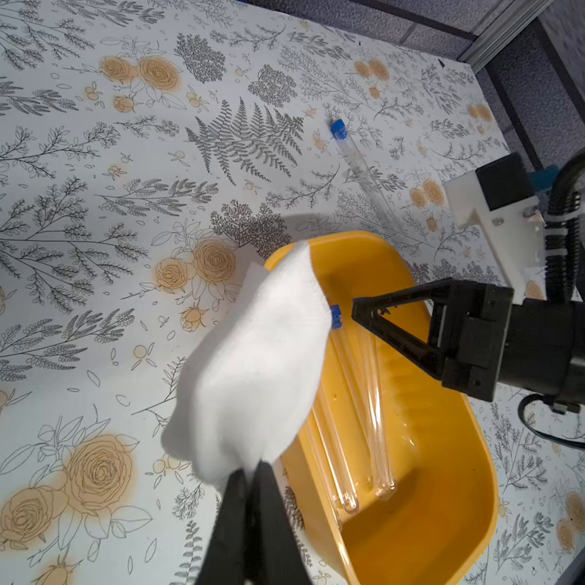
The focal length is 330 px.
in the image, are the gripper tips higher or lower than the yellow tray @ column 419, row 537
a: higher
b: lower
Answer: a
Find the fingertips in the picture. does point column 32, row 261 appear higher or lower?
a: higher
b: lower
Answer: a
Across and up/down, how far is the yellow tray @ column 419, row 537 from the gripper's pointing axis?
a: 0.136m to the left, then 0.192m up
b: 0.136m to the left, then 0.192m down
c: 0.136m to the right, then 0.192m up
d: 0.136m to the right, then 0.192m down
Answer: d
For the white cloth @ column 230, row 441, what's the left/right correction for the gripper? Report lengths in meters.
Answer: 0.004m to the left
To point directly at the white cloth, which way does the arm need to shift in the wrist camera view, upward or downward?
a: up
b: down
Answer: a
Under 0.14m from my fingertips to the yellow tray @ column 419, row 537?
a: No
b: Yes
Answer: a
